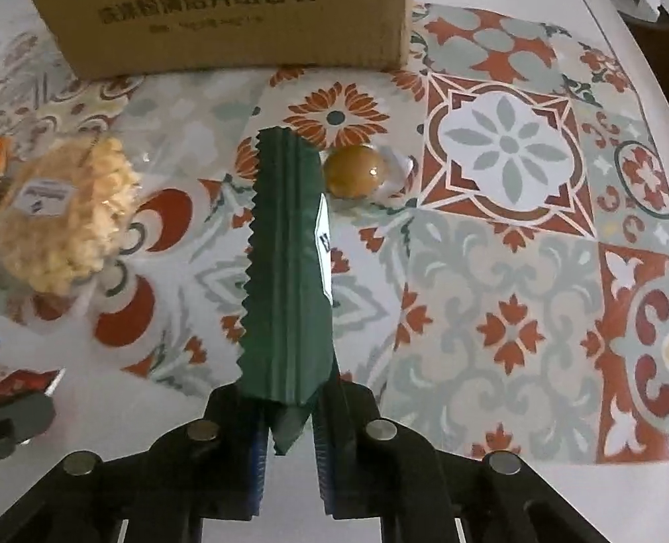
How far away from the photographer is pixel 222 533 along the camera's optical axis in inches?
4.82

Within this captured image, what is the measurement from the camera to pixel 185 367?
150 millimetres

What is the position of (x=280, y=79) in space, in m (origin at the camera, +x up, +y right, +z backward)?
(0.110, -0.030, -0.216)

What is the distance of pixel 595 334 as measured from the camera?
0.145 m

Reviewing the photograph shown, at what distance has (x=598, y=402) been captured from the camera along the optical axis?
133 millimetres

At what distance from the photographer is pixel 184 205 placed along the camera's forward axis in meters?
0.182

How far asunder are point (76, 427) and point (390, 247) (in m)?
0.154

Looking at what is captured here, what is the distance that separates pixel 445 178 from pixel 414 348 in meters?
0.080

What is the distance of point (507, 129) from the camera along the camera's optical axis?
19.2 centimetres

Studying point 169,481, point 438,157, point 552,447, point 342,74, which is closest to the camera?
point 169,481

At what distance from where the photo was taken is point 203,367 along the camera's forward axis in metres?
0.150

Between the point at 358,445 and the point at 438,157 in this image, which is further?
the point at 438,157

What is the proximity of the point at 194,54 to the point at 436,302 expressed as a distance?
0.196m

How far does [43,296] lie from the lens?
16.5 centimetres

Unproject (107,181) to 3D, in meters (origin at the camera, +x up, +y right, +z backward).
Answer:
(0.041, -0.104, -0.163)

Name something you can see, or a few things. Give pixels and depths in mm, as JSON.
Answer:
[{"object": "dark green snack packet", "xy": [287, 263], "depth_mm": 82}]

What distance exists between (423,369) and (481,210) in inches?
2.97

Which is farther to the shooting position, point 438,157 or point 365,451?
point 438,157
